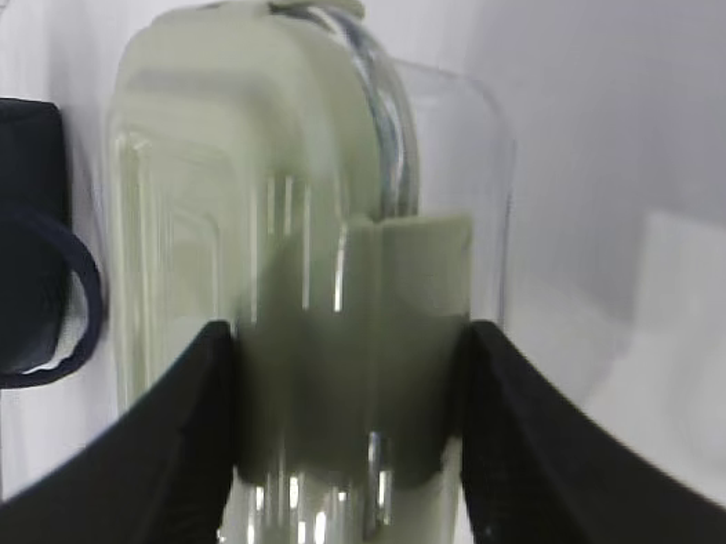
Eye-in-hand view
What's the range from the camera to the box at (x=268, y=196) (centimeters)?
Approx. 9.8 cm
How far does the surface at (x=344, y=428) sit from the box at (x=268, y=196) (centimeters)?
Approx. 3.5 cm
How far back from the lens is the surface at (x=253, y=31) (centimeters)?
Approx. 10.3 cm
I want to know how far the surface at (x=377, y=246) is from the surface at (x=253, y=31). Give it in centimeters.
Approx. 4.1 cm
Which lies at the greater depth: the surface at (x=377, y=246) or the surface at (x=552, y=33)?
The surface at (x=552, y=33)
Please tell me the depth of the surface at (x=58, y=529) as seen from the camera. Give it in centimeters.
Approx. 6.5 cm
